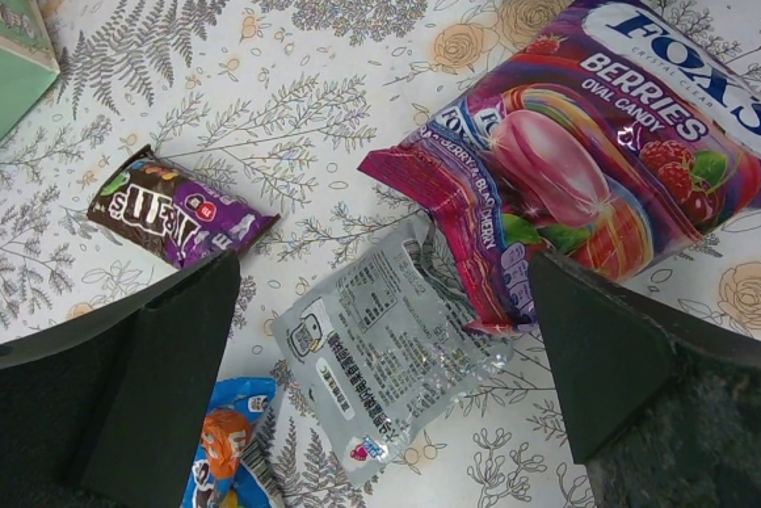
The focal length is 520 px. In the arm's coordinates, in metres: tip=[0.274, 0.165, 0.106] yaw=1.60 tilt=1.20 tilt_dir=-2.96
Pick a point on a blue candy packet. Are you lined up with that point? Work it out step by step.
Blue candy packet: at (231, 475)
Spot straight below the gripper: (456, 292)
Error right in the picture ≈ -0.100 m
Error up in the picture ≈ -0.076 m
Picture right, in the arm's axes = (cos(yaw), sin(yaw)) = (cos(1.60), sin(1.60)) = (-0.029, 1.000)
Picture up, in the arm's axes = (-sin(yaw), cos(yaw)) = (-1.000, -0.029)
Move = error right × picture right + error up × picture up = -0.100 × (-0.029, 1.000) + (-0.076) × (-1.000, -0.029) = (0.079, -0.098) m
Target = tip + move = (0.274, 0.165) + (0.079, -0.098) = (0.353, 0.067) m
Distance to move = √(0.079² + (-0.098)²) = 0.126 m
Lined up (within 0.02 m)? 0.126 ≥ 0.02, so no
